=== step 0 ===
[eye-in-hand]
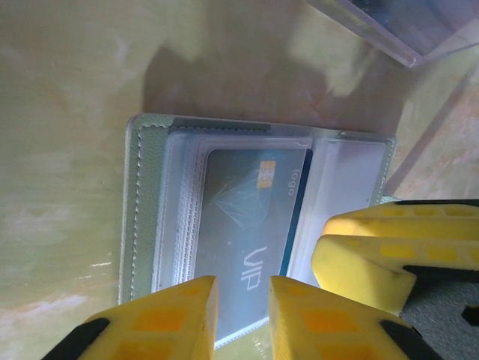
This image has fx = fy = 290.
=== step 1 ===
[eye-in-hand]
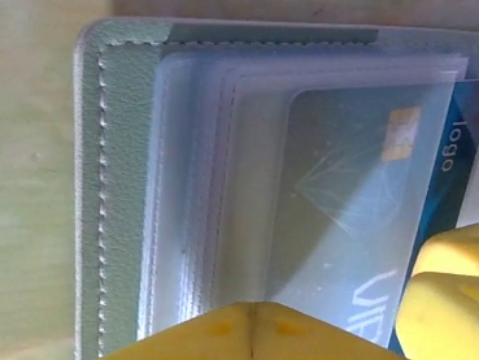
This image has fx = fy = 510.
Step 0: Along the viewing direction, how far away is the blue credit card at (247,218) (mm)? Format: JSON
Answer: {"value_mm": 115}
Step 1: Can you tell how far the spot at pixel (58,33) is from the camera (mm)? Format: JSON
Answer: {"value_mm": 75}
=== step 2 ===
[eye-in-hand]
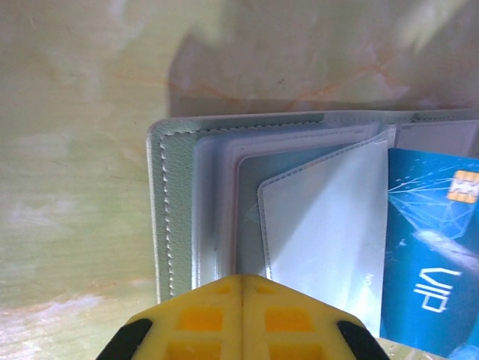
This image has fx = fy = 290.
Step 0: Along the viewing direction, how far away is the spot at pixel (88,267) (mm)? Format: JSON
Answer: {"value_mm": 98}
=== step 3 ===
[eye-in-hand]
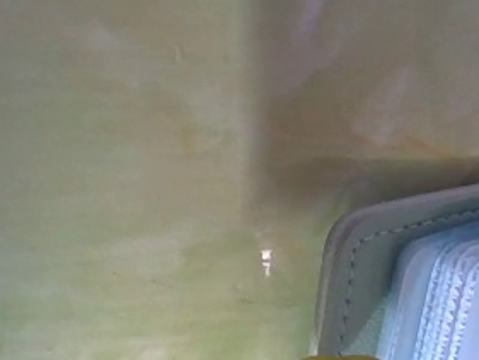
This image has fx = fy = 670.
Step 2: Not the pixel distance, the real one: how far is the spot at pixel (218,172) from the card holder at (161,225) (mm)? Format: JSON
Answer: {"value_mm": 22}
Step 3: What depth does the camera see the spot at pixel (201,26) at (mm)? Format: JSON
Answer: {"value_mm": 79}
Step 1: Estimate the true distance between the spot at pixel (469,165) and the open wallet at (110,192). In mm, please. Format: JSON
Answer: {"value_mm": 81}
